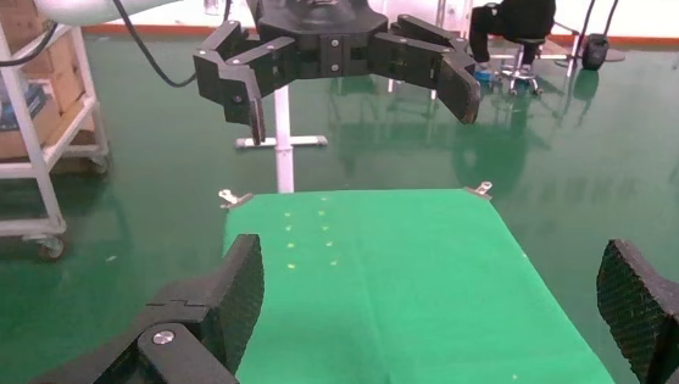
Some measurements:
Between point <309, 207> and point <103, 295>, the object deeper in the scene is point <103, 295>.
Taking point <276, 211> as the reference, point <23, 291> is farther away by 0.6m.
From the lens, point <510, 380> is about 0.7m away.
